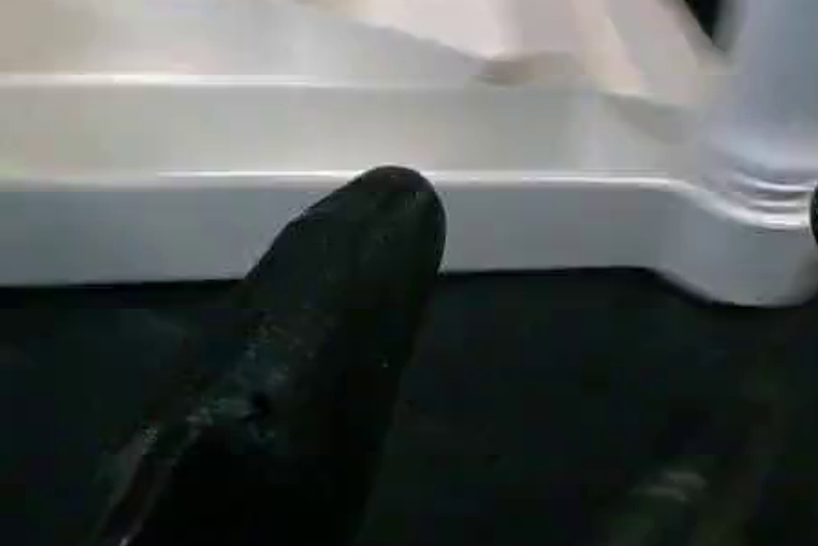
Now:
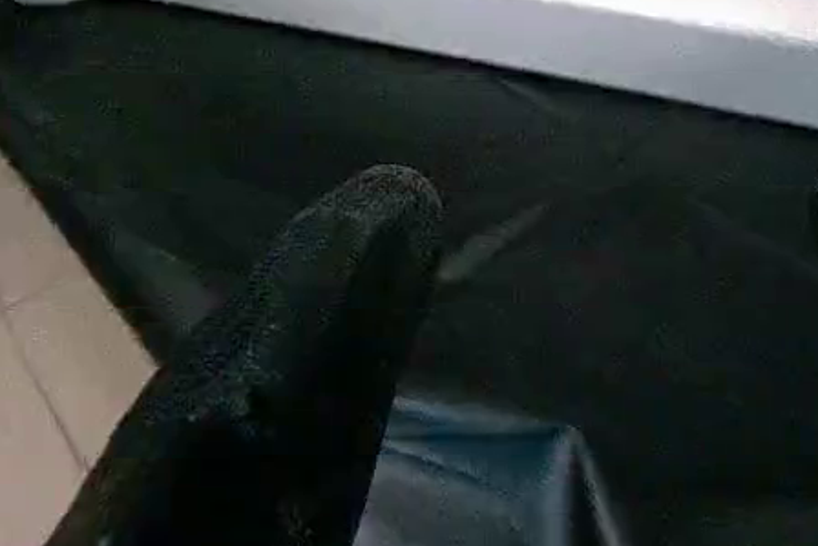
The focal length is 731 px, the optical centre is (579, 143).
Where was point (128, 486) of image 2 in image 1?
on the gripper
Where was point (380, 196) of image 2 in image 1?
on the gripper
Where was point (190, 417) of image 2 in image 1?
on the gripper
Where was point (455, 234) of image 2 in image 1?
out of view
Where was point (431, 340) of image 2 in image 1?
out of view
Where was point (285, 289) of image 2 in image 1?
on the gripper
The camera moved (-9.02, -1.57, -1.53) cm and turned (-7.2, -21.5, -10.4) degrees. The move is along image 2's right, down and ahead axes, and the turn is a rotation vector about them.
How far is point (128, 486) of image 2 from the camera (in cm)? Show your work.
Match in image 1: it moves with the camera, so can't triangulate
Estimated depth ≈ 5.3 cm
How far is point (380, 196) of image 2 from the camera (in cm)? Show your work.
Match in image 1: it moves with the camera, so can't triangulate
Estimated depth ≈ 8.4 cm
